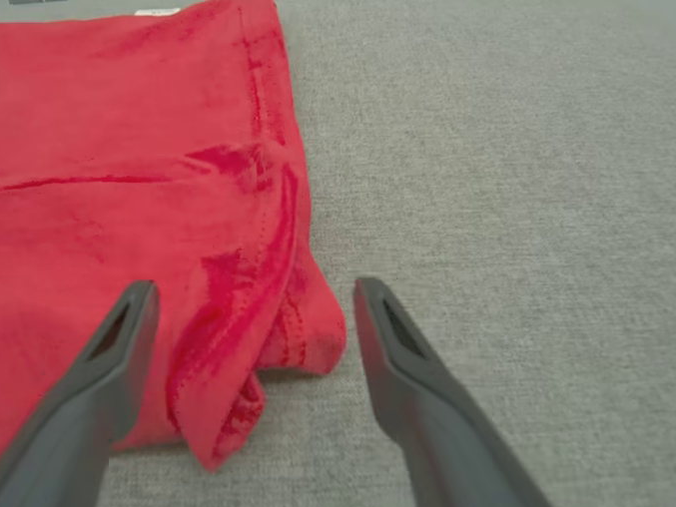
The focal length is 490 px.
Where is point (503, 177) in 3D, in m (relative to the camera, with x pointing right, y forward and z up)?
(0.060, 0.199, 0.028)

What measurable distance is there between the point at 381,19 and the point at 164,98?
147mm

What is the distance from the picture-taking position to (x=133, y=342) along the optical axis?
3.11 inches

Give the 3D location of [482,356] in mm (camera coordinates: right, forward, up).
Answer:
(39, 147, -29)

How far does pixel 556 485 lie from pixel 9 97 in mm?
237

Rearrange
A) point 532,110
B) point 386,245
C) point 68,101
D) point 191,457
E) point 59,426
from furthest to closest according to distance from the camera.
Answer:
point 532,110, point 68,101, point 386,245, point 191,457, point 59,426

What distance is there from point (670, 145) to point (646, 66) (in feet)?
0.24

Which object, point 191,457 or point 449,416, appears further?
point 191,457

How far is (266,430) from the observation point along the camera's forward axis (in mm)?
124

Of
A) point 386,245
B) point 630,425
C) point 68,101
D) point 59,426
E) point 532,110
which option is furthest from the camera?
point 532,110

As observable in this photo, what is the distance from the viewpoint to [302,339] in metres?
0.13

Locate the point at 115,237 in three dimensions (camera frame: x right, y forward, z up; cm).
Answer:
(-6.6, 13.9, 0.5)

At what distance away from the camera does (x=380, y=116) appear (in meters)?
0.22

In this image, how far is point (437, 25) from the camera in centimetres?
28.8

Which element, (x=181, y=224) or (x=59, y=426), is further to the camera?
(x=181, y=224)

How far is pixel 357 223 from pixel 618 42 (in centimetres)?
21.7

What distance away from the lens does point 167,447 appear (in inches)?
4.66

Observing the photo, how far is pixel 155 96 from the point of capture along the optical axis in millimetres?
200

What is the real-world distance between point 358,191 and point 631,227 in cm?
9.3

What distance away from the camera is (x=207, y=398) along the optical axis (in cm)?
11.4

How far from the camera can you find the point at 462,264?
167 millimetres

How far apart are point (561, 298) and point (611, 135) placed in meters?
0.10

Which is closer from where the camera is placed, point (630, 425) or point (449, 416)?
point (449, 416)
